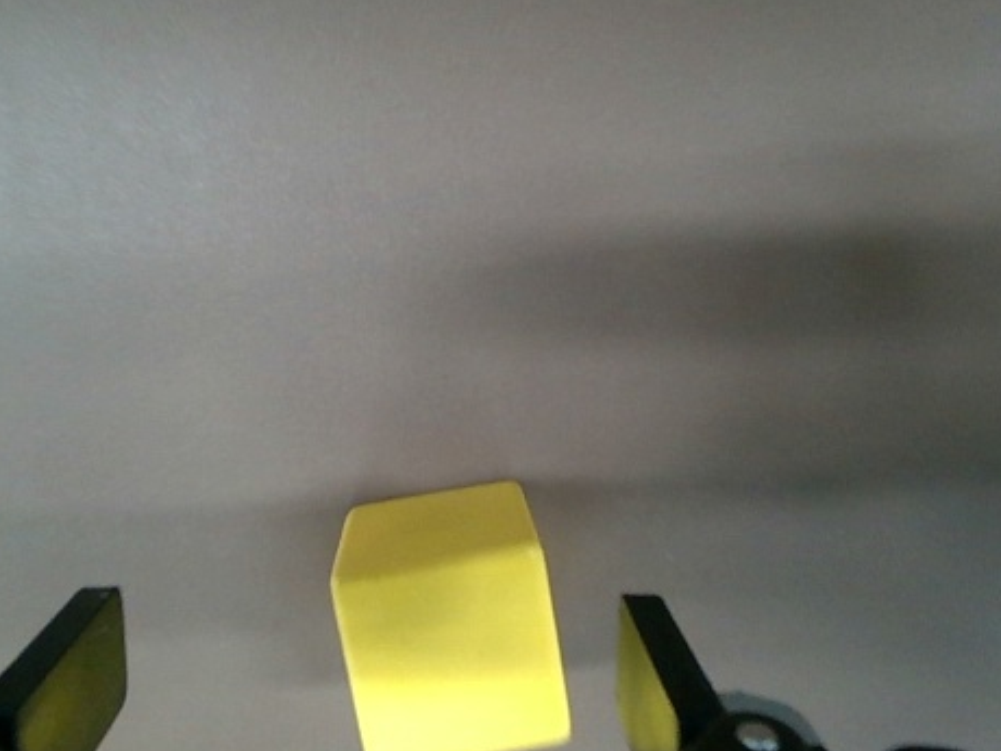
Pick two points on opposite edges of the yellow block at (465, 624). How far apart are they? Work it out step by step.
Actual span ≈ 4.9 cm
Endpoints: (341, 644), (554, 610)
Span in the image = √((554 - 341)² + (644 - 610)²) = 216 px
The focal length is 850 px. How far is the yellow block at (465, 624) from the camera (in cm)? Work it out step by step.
Depth = focal length · actual span / span in the image = 850 · 4.9 / 216 = 19.3 cm
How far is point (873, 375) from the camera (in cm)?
23.6
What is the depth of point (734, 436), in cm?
23.8
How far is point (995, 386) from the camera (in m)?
0.237
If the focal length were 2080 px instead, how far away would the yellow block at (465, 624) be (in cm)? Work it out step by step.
Depth = focal length · actual span / span in the image = 2080 · 4.9 / 216 = 47.2 cm
